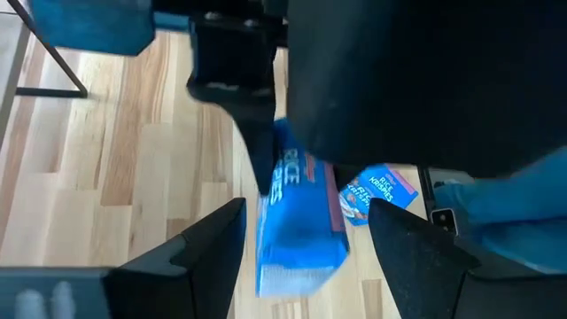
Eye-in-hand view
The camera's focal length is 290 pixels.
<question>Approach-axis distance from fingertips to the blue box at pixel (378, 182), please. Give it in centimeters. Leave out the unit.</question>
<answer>20.5</answer>
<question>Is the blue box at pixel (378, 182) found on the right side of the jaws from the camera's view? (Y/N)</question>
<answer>Y</answer>
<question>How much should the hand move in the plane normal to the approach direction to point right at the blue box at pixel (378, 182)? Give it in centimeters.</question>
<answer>9.6 to the right, 8.0 down</answer>
